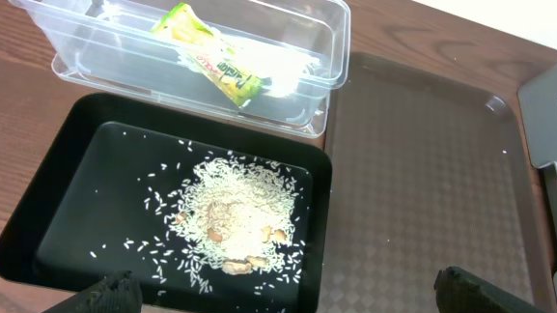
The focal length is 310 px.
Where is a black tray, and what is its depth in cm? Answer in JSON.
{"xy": [81, 212], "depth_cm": 30.3}
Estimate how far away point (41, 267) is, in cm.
27.8
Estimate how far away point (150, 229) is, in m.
0.310
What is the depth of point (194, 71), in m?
0.325
